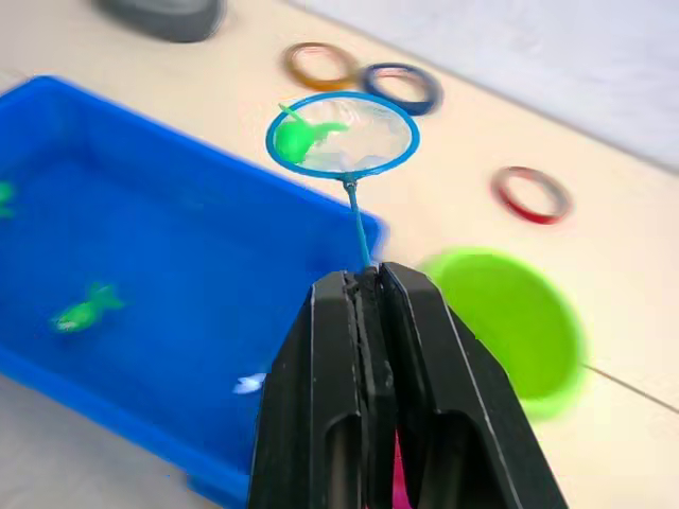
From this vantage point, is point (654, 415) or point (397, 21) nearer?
point (654, 415)

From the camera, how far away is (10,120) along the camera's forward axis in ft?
0.889

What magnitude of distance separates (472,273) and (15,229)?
1.026 feet

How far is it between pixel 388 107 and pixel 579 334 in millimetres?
171

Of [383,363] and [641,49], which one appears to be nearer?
[383,363]

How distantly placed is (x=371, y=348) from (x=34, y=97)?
12.73 inches

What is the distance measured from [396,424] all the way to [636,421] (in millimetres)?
334

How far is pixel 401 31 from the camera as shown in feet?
1.794

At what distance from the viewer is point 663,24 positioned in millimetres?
459

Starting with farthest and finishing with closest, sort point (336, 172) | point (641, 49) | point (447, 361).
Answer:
point (641, 49) → point (336, 172) → point (447, 361)

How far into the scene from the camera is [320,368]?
6.1 centimetres

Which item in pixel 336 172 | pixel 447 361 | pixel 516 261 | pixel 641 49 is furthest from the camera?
pixel 641 49

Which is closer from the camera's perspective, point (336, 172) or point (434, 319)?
point (434, 319)

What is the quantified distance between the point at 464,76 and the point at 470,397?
58.6 cm

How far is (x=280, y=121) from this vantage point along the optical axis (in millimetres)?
198

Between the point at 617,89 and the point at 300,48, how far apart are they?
0.399 meters

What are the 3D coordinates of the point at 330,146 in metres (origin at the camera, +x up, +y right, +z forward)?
(0.048, -0.005, 0.191)

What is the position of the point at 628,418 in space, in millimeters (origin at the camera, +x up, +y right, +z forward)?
(-124, 214, 305)

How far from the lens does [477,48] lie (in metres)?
0.531

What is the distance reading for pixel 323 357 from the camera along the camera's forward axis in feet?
0.203

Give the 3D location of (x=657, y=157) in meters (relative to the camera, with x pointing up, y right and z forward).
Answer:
(0.124, 0.417, 0.542)

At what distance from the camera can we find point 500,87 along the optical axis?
55.7 centimetres

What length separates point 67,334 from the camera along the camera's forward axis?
0.244m
